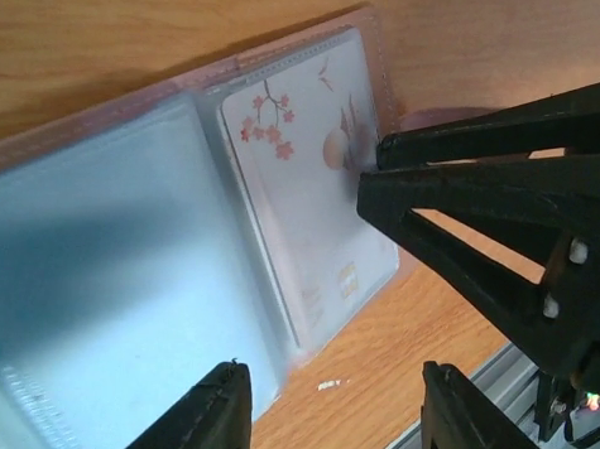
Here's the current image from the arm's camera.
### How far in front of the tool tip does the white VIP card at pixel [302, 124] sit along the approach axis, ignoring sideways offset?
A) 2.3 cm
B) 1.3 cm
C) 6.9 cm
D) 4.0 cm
C) 6.9 cm

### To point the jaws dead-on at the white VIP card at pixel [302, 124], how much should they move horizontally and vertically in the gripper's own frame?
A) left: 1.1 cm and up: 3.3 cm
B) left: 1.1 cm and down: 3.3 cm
A) left: 1.1 cm and up: 3.3 cm

